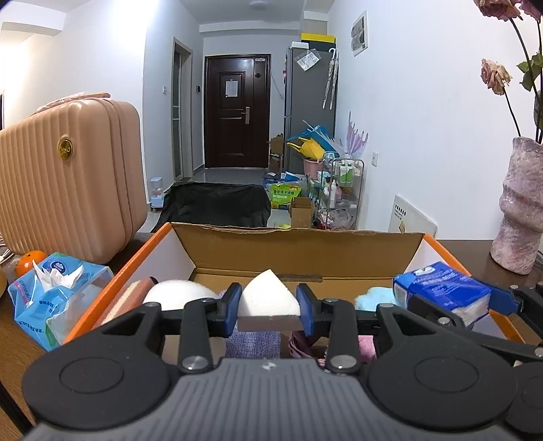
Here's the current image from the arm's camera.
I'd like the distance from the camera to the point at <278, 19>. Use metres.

3.15 meters

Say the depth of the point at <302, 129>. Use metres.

2.68 meters

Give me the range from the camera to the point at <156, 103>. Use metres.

2.44 meters

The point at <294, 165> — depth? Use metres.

2.86 meters

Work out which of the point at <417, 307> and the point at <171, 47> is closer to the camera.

The point at <417, 307>

